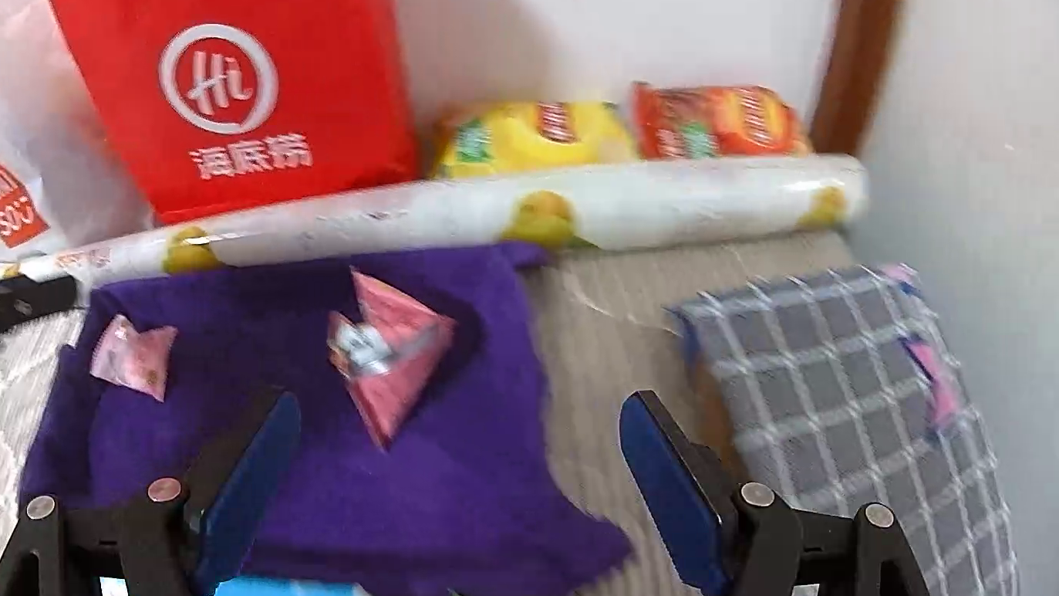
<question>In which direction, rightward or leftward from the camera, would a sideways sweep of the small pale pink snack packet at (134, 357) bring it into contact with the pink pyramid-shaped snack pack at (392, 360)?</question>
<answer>rightward</answer>
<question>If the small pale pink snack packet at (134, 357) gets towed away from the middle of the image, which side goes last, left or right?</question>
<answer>right</answer>
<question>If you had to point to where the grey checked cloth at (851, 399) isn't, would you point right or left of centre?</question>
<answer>left</answer>
